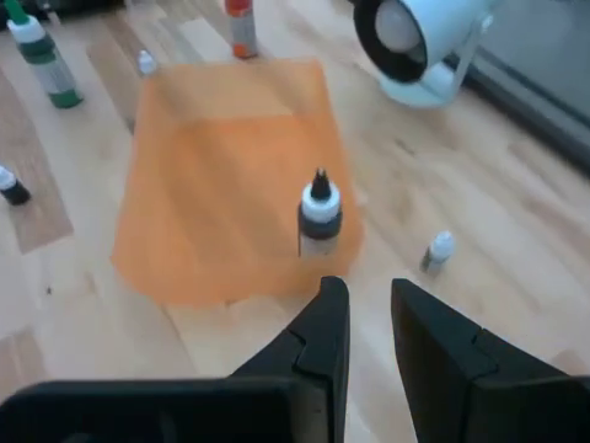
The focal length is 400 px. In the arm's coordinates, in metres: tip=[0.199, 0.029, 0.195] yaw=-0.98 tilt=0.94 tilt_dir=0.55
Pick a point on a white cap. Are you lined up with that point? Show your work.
White cap: pixel (1, 177)
Where the gripper would land if it went straight down: (328, 417)
Gap right in the picture ≈ -0.308 m
Gap up in the picture ≈ 0.193 m
Picture right, in the arm's axes = (cos(yaw), sin(yaw)) = (cos(-0.98), sin(-0.98)) = (0.557, -0.830)
Picture up, in the arm's axes = (-sin(yaw), cos(yaw)) = (0.830, 0.557)
Move = gap right × picture right + gap up × picture up = -0.308 × (0.557, -0.830) + 0.193 × (0.830, 0.557) = (-0.011, 0.363) m
Target = tip + move = (0.199, 0.029) + (-0.011, 0.363) = (0.188, 0.392) m
Distance to move = √((-0.011)² + 0.363²) = 0.363 m
Lined up (within 0.02 m)? 0.363 ≥ 0.02, so no
